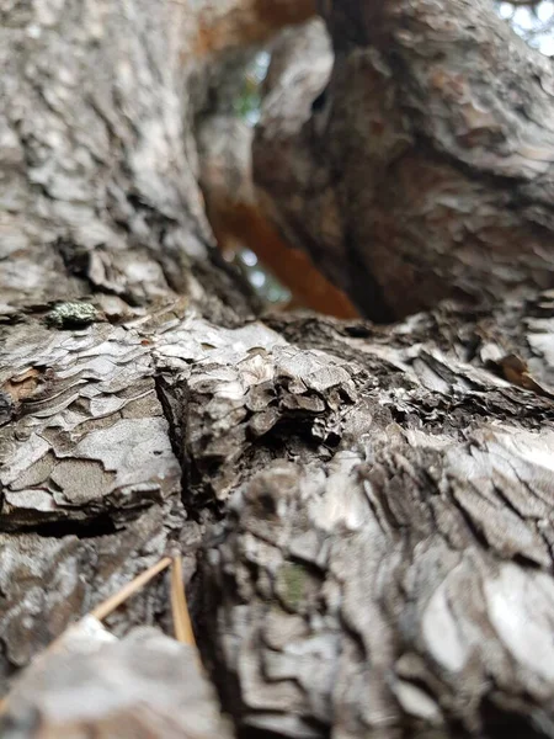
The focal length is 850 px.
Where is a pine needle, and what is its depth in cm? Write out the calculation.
Pixel: (180, 606)
Edges: (174, 557), (185, 643)
Span in pixels = √((185 − 174)² + (643 − 557)²) = 87 px
Actual span ≈ 1.8 cm
Distance = focal length × actual span ÷ span in pixels = 850 × 1.8 ÷ 87 = 17.6 cm
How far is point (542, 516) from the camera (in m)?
0.18
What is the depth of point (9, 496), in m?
0.19
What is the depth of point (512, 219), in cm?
25.8
